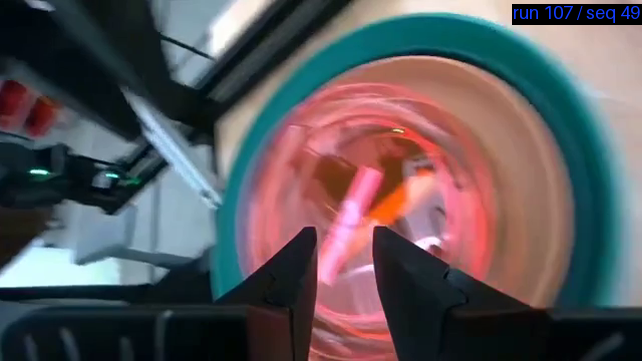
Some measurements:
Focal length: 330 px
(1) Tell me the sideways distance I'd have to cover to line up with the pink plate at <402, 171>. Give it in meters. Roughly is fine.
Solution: I need to move sideways to line up with the pink plate at <402, 171>, and the move is 0.04 meters right.
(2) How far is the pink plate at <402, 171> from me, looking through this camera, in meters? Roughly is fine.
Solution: Measured from the camera, the pink plate at <402, 171> is 0.18 meters away.
